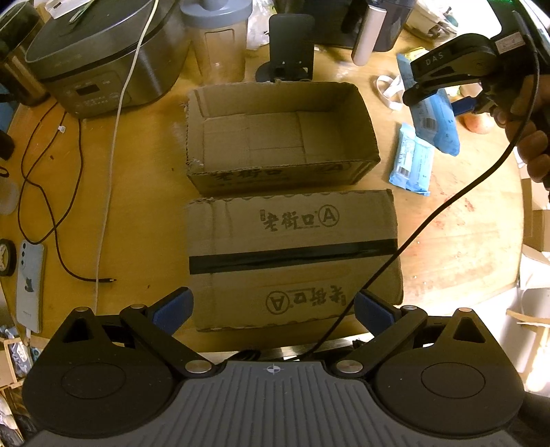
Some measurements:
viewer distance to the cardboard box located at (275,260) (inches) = 9.7
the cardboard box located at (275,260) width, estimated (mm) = 127
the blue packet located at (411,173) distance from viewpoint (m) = 0.353
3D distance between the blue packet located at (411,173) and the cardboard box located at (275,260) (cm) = 27.0
